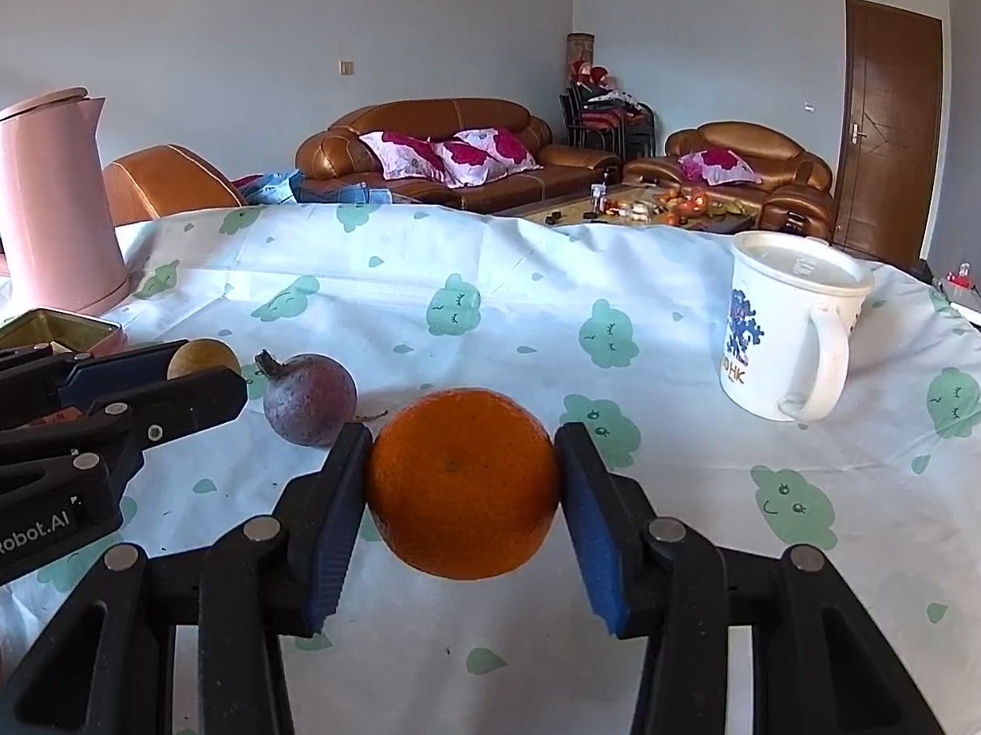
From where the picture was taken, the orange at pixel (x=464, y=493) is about 4 inches away.
